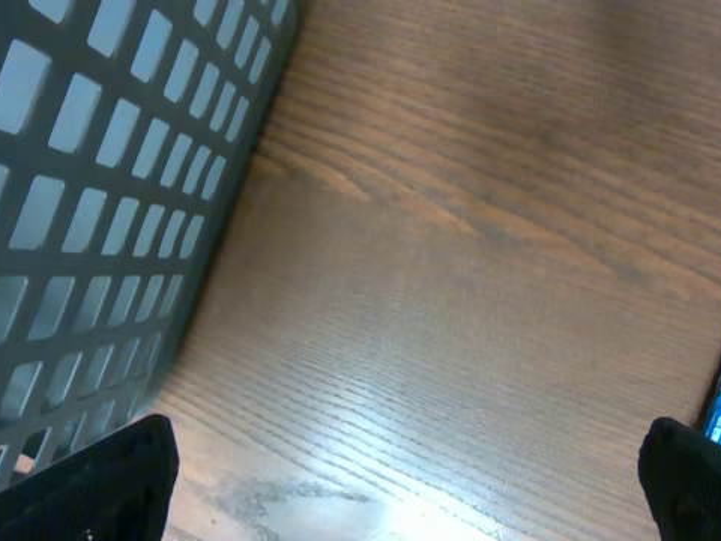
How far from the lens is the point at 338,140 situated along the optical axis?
329 millimetres

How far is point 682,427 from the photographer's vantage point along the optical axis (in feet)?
0.264

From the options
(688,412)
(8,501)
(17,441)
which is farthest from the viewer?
(688,412)

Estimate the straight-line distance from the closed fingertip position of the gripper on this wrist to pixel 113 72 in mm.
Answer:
171

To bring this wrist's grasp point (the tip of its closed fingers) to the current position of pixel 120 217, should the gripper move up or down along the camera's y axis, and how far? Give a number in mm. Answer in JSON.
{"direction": "up", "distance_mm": 57}

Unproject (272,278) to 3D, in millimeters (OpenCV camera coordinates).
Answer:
(-58, 6, 335)

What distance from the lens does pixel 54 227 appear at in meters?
0.189

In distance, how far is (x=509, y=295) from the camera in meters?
0.300

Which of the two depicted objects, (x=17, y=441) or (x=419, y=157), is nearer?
(x=17, y=441)

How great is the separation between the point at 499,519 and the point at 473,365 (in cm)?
9.6

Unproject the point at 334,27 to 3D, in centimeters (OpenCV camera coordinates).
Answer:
(-1.7, -16.5, 33.3)

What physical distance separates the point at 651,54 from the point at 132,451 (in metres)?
0.339

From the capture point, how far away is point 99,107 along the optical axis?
186mm

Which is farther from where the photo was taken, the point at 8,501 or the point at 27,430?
the point at 27,430

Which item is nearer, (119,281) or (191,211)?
(119,281)

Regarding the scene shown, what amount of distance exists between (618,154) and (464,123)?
0.097 m

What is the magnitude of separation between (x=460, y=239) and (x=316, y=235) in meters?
0.095

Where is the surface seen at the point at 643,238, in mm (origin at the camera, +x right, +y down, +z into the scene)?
(173, -20, 283)

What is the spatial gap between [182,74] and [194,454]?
0.808ft

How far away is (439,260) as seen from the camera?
1.019 feet

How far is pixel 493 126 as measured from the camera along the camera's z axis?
306 mm

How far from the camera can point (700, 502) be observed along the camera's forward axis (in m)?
0.073

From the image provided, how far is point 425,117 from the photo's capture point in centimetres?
31.6

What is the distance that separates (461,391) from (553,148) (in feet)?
0.539

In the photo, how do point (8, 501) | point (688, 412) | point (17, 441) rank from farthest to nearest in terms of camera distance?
point (688, 412) → point (17, 441) → point (8, 501)

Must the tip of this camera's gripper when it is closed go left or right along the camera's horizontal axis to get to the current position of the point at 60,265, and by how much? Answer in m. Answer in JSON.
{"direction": "left", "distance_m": 0.124}

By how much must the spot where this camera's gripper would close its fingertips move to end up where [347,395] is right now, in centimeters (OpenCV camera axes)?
(-1.6, 4.8, 22.6)
